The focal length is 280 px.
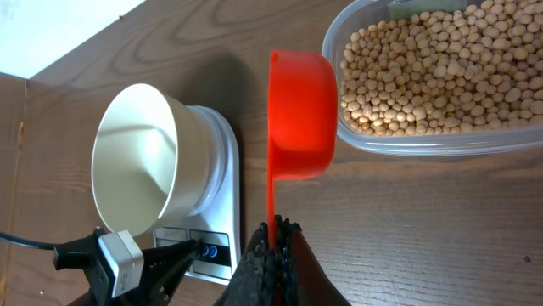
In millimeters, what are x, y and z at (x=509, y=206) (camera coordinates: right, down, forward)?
(177, 41, 201)

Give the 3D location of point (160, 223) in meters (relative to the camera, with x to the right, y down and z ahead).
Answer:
(-0.108, 0.072, 0.273)

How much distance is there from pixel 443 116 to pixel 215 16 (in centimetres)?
33.5

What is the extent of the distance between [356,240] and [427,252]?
0.190 ft

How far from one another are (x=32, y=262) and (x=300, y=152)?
0.887 m

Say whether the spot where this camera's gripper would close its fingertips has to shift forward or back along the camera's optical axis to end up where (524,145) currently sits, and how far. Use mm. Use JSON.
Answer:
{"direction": "forward", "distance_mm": 54}

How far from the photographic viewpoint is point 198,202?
1.041ft

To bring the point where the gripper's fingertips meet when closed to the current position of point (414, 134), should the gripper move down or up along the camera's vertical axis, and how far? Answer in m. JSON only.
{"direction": "up", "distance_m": 0.046}

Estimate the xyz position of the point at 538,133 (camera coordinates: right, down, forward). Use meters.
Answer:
(0.145, -0.010, 0.147)

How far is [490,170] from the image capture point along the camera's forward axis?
0.209 metres

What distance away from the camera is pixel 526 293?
0.628 feet

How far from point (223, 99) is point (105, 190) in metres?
0.189

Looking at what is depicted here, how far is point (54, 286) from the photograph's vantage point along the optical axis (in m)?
0.603

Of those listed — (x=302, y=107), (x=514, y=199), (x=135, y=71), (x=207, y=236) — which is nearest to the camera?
(x=302, y=107)

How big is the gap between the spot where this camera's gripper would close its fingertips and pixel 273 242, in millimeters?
11

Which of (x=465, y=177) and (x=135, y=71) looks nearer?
(x=465, y=177)

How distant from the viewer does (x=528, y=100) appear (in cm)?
16.4

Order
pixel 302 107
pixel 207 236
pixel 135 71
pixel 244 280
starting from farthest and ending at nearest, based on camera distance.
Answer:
pixel 135 71 → pixel 207 236 → pixel 302 107 → pixel 244 280

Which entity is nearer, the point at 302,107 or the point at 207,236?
the point at 302,107

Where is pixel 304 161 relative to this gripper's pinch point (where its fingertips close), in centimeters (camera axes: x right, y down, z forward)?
(1.3, -3.1, 0.5)

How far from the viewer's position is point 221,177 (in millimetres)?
319

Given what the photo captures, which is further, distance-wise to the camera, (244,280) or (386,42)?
(386,42)

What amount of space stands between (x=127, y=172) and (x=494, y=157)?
0.394 metres

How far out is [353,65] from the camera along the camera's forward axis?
216 mm

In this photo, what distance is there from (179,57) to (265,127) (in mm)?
212

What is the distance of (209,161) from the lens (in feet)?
1.006

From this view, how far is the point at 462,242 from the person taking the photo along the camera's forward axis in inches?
8.40
